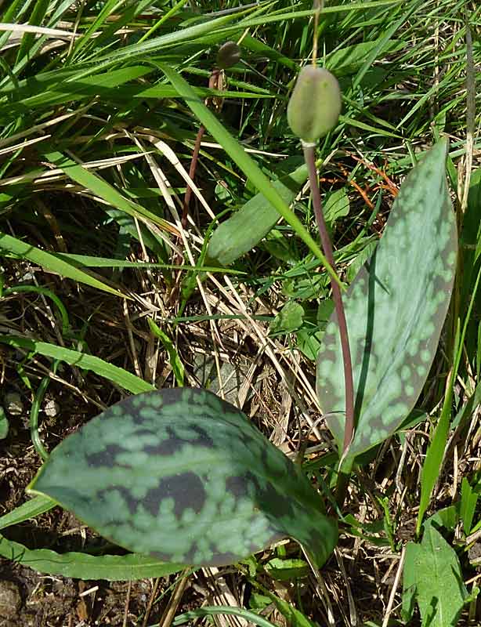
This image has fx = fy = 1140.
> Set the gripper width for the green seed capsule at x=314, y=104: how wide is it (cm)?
1.2 centimetres.
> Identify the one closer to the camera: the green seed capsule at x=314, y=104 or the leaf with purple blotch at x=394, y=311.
The green seed capsule.
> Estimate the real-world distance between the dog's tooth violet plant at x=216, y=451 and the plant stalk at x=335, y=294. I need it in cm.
5.2 centimetres.
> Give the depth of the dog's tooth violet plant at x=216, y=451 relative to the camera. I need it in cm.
30.4 centimetres.
